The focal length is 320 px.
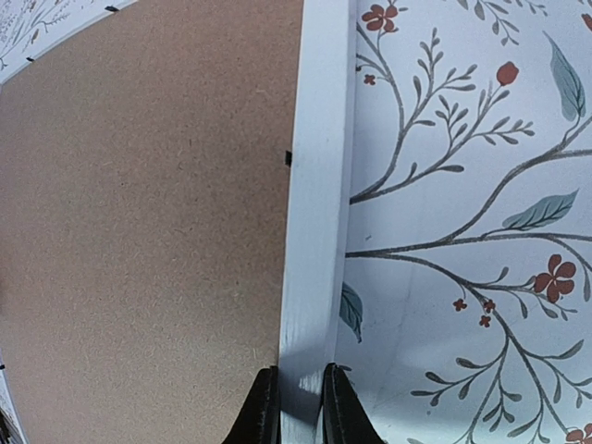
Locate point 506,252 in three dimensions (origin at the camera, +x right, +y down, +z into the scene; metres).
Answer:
(0.064, 0.010, 0.083)

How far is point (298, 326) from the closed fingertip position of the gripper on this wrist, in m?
0.019

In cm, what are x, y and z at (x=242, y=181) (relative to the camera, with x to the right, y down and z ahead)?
(-1.9, -1.3, 10.7)

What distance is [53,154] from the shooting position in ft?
0.470

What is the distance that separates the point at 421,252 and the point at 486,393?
0.057m

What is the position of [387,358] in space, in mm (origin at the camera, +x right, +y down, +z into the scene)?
(30, 46, 96)

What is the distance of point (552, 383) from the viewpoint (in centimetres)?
7.5

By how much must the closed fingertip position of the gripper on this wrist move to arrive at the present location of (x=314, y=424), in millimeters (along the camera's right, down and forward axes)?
(5, 19, 1)

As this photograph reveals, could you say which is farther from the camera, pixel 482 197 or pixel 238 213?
pixel 238 213

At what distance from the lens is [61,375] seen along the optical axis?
0.488ft

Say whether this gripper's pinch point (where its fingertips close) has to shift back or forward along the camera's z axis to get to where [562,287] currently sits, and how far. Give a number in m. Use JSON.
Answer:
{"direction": "back", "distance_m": 0.018}

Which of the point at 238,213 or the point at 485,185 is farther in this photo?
the point at 238,213

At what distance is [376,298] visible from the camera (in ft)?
0.318

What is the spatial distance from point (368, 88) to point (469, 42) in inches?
1.58

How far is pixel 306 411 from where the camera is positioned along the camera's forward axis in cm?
9.5

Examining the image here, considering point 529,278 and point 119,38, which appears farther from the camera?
point 119,38

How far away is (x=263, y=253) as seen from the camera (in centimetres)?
10.5

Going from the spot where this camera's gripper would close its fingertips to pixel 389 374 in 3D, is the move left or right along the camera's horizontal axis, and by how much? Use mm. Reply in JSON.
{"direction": "right", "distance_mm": 30}

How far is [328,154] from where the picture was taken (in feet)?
0.312

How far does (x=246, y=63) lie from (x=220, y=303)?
0.089 metres

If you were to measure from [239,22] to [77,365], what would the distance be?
7.83 inches

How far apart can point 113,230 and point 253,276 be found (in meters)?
0.072

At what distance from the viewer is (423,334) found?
92 mm

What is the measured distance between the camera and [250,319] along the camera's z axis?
10.7 cm

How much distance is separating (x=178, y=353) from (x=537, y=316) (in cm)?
13.5
